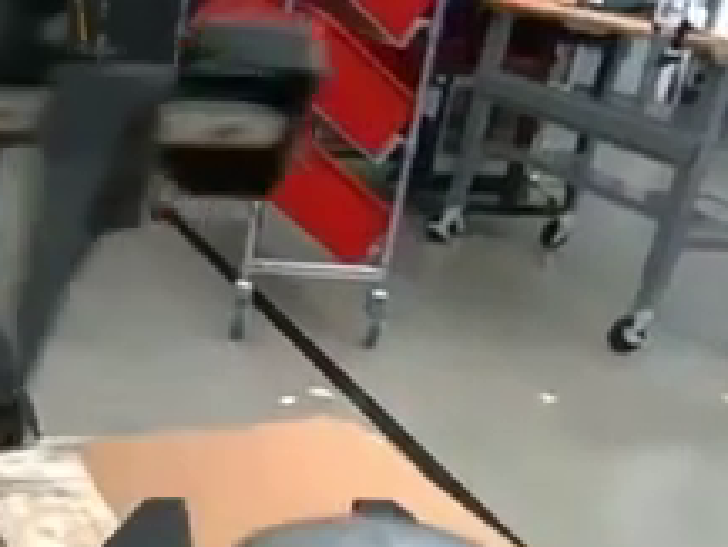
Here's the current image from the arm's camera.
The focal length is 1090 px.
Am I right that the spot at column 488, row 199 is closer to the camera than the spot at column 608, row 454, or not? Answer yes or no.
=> no
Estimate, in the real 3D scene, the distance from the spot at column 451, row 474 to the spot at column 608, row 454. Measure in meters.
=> 0.51 meters
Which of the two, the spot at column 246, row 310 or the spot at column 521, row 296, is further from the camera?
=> the spot at column 521, row 296
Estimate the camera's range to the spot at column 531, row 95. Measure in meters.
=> 4.21 meters
